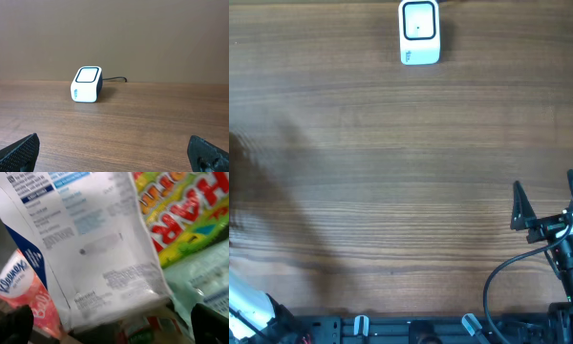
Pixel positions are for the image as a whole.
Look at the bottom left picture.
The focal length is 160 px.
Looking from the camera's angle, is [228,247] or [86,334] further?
[86,334]

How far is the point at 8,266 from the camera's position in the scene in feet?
0.375

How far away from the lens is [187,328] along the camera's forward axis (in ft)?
0.423

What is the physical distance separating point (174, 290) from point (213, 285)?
0.089 feet

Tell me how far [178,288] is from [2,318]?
0.368 ft

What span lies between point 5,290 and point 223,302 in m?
0.163

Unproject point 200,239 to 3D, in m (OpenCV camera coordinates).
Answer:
(0.068, -0.015, 0.123)

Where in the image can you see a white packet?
[98,253]

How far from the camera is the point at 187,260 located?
0.119 metres

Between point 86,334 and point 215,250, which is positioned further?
point 86,334

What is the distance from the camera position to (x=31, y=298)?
0.396 feet

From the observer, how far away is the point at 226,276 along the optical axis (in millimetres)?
110

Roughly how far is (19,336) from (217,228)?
15.2 cm

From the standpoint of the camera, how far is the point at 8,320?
7.3 centimetres

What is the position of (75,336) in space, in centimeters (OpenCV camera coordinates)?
(-3.9, 7.9, 15.5)

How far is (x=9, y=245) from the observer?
140 mm

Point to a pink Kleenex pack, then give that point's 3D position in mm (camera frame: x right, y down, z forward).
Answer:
(22, 286), at (-71, 22, 117)

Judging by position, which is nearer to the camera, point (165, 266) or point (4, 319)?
point (4, 319)

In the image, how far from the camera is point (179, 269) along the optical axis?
11.8 centimetres
